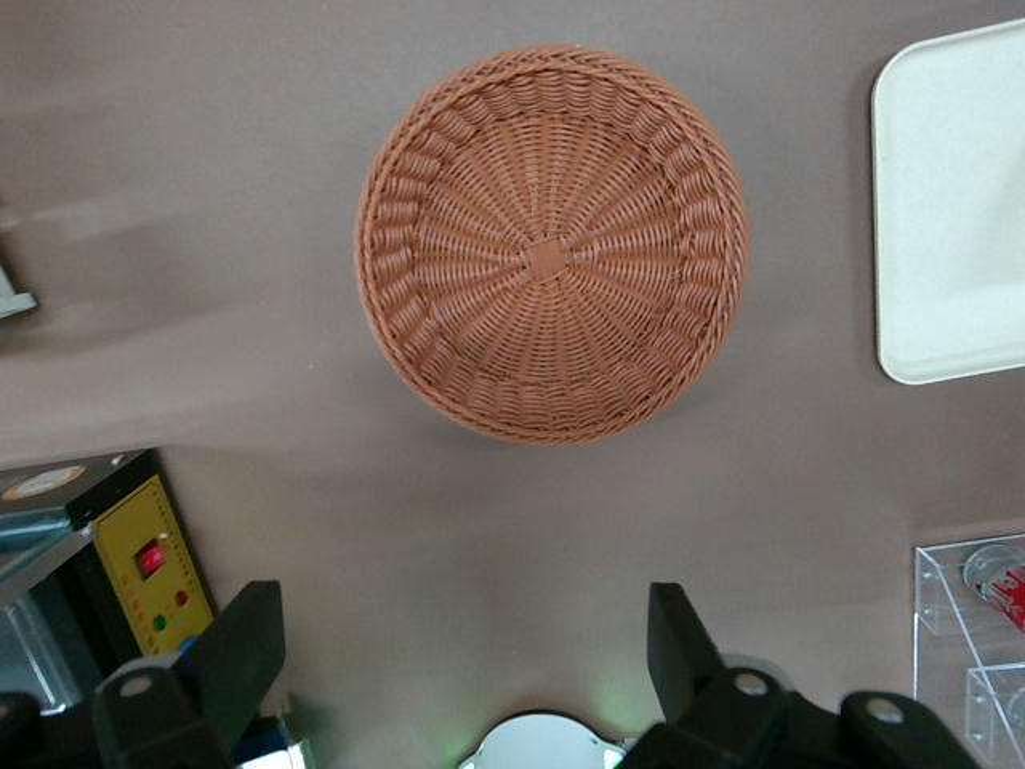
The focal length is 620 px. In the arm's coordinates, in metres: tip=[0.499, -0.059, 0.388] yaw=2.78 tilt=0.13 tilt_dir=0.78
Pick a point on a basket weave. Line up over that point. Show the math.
Basket weave: pixel (553, 228)
Where the gripper would land: (524, 328)
Gap right in the image ~ 0.025 m
Gap up in the image ~ 0.082 m
Image right, in the arm's axes = (cos(yaw), sin(yaw)) = (cos(2.78), sin(2.78)) = (-0.935, 0.354)
Image up, in the arm's axes = (-sin(yaw), cos(yaw)) = (-0.354, -0.935)
Move = gap right * image right + gap up * image up = 0.025 * (-0.935, 0.354) + 0.082 * (-0.354, -0.935) = (-0.052, -0.068) m
New position = tip + move = (0.499, -0.059) + (-0.052, -0.068) = (0.447, -0.127) m
Distance to move = sqrt((-0.052)**2 + (-0.068)**2) = 0.086 m
Lined up to begin with (within 0.02 m)? 0.086 >= 0.02, so no
